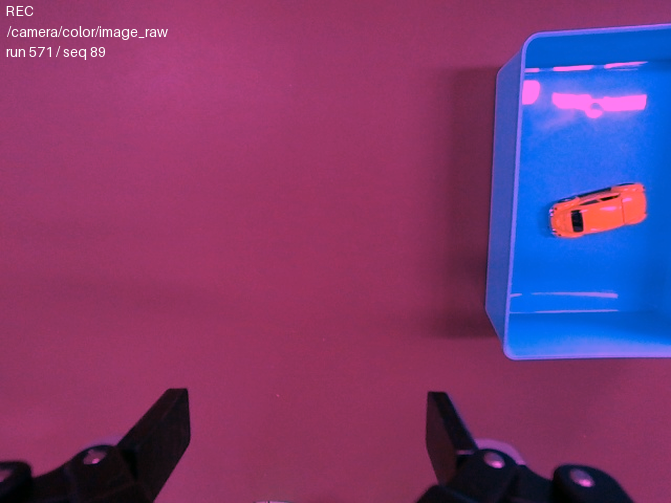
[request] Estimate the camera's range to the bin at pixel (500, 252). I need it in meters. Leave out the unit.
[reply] 0.443
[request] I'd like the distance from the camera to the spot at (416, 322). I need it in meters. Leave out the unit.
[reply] 0.534
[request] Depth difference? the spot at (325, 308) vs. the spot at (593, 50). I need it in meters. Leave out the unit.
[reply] 0.133
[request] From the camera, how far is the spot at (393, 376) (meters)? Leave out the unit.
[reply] 0.555
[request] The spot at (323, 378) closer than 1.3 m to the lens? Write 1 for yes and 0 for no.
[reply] 1
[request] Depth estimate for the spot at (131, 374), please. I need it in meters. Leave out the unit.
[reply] 0.576
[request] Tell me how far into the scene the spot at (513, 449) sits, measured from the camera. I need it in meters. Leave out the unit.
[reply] 0.570
